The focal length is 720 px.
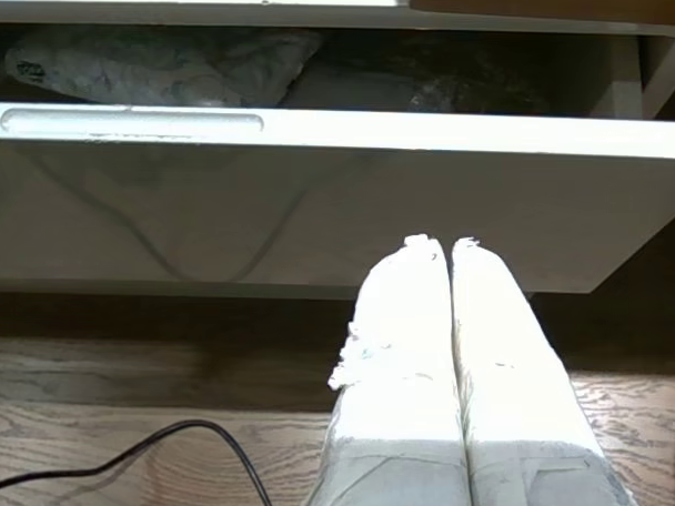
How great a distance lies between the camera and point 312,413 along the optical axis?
85.7 cm

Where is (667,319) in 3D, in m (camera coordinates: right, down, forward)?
(0.410, 0.081, 0.851)

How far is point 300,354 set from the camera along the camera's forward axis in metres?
0.880

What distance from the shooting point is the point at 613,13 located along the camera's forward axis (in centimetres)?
33.0

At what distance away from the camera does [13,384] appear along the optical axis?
2.938ft

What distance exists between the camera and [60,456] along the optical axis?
86.5 centimetres

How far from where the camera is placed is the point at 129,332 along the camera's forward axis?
2.967 feet

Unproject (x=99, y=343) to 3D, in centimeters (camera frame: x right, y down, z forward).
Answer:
(-29.3, 11.4, 90.3)

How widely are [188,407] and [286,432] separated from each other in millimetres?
125

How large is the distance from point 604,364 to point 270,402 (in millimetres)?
409

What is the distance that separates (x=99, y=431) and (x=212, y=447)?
140mm

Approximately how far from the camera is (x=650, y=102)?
0.403 m

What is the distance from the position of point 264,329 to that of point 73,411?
252 mm

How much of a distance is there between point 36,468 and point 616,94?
781 mm

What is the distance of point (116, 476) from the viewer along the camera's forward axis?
2.797ft

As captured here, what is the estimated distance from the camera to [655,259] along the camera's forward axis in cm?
87.9

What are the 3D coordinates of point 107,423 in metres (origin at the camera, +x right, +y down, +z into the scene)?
(-0.277, 0.208, 0.873)
